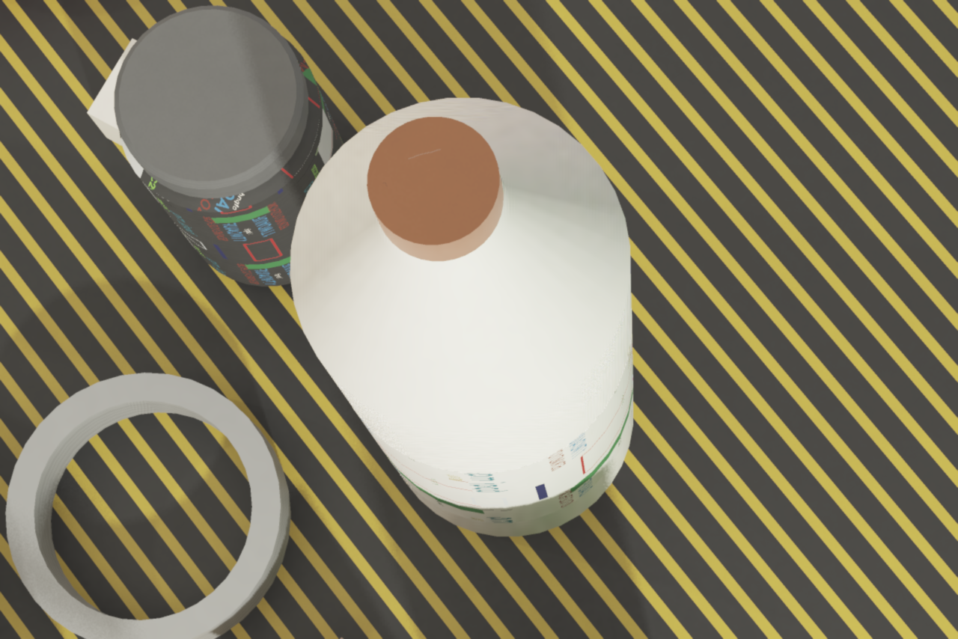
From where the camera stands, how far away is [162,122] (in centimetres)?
72.4

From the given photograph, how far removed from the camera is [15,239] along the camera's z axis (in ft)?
2.812

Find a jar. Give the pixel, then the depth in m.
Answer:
(225, 135), 0.722 m

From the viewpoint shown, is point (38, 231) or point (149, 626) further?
point (38, 231)

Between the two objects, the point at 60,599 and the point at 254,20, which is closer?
the point at 254,20

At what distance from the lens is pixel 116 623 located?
0.801m

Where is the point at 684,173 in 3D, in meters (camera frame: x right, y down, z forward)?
(0.074, -0.053, 0.845)

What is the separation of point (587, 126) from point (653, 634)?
18.4 cm

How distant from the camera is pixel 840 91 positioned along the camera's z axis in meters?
0.848

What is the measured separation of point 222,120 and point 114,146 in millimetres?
150

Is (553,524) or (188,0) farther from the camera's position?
(188,0)

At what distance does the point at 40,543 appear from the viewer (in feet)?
2.667

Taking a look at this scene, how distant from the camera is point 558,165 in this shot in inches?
23.06

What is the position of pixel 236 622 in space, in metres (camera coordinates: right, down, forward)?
(-0.084, 0.106, 0.819)

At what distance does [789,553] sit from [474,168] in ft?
1.075

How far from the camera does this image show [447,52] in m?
0.861

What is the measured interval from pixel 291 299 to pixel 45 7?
0.147m

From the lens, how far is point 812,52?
85.1 centimetres
